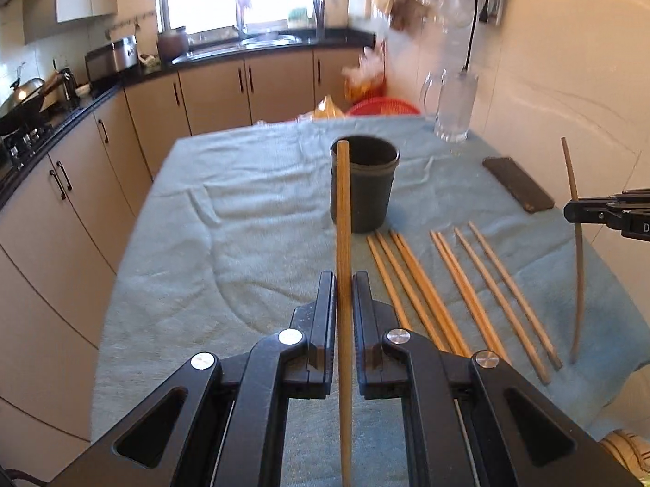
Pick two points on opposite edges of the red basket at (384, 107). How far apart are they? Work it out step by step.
True size: about 24.0 cm
Opposite edges: (352, 106), (414, 105)
Size in the image = sqrt((414 - 352)^2 + (106 - 105)^2) = 62 px
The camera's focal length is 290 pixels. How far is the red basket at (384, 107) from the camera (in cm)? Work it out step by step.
Distance from the camera = focal length * true size / size in the image = 290 * 24.0 / 62 = 112.3 cm
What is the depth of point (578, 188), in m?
0.465
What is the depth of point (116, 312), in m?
0.235
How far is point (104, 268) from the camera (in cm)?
88.9
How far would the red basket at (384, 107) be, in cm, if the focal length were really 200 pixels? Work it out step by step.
Distance from the camera = focal length * true size / size in the image = 200 * 24.0 / 62 = 77.4 cm
